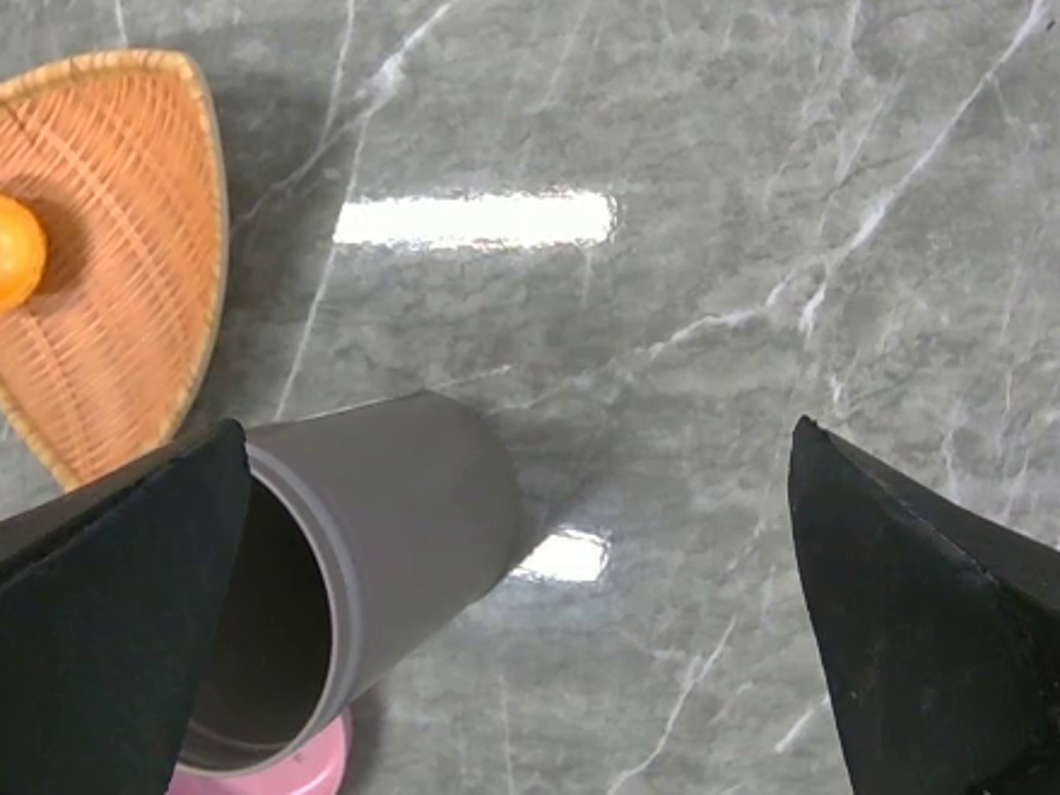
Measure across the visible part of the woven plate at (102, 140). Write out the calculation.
Physical size ≈ 18.8 cm
Edge pixels: (20, 77), (177, 421)
Size in the image = √((177 - 20)² + (421 - 77)²) = 378 px
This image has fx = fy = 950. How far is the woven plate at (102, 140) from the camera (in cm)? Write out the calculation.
Depth = focal length × physical size / size in the image = 950 × 18.8 / 378 = 47.2 cm
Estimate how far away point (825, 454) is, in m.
0.129
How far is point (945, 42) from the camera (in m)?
0.363
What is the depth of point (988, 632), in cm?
8.1
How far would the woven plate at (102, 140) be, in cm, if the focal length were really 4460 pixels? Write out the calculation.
Depth = focal length × physical size / size in the image = 4460 × 18.8 / 378 = 221.8 cm
